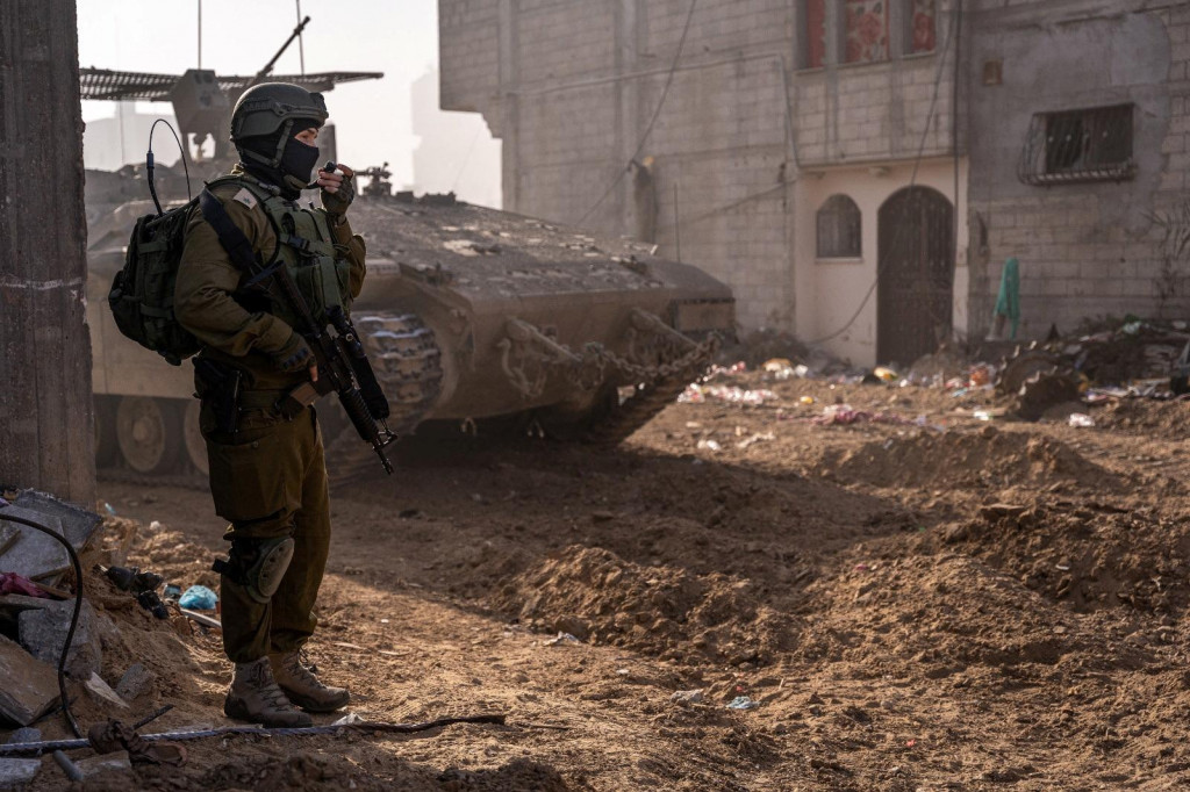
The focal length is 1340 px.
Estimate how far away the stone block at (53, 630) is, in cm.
374.8
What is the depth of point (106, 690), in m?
3.705
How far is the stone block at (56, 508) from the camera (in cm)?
439.8
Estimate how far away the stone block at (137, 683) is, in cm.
385.0
